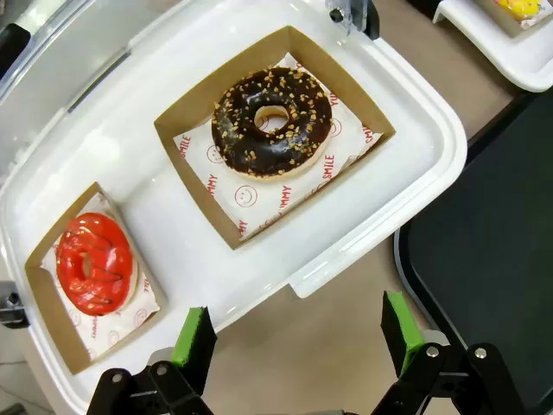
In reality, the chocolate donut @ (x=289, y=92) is 9 centimeters wide.
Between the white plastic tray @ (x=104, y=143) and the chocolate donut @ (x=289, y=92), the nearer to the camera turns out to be the chocolate donut.
